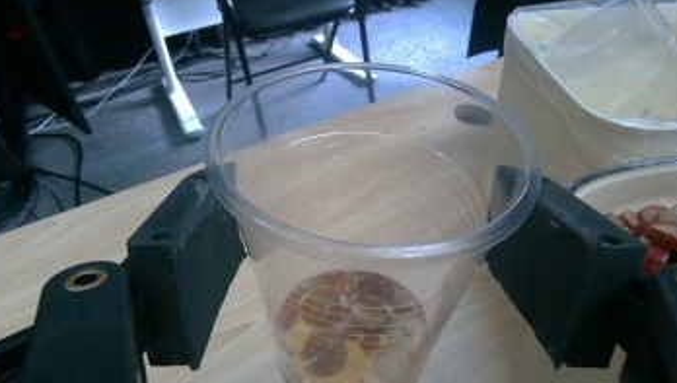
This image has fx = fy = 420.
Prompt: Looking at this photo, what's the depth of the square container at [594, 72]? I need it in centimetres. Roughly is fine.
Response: 33

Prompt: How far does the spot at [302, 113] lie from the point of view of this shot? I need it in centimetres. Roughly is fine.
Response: 11

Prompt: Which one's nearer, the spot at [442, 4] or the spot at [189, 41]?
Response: spot at [189, 41]

